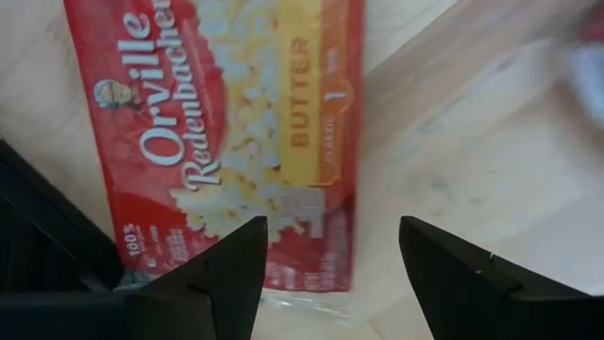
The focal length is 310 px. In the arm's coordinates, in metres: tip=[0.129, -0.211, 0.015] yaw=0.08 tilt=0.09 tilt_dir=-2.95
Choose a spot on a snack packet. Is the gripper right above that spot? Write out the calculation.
Snack packet: pixel (221, 78)
Going straight down, the gripper lands at: (332, 204)
Gap right in the picture ≈ -0.041 m
Gap up in the picture ≈ 0.050 m
Picture right, in the arm's axes = (cos(yaw), sin(yaw)) = (cos(0.08), sin(0.08)) = (0.997, 0.080)
Picture up, in the arm's axes = (-sin(yaw), cos(yaw)) = (-0.080, 0.997)
Move = gap right * picture right + gap up * picture up = -0.041 * (0.997, 0.080) + 0.050 * (-0.080, 0.997) = (-0.045, 0.047) m
Goal = tip + move = (0.129, -0.211) + (-0.045, 0.047) = (0.084, -0.164) m
Distance to move = sqrt((-0.045)^2 + 0.047^2) = 0.065 m
Lined up (within 0.02 m)? 0.065 >= 0.02, so no
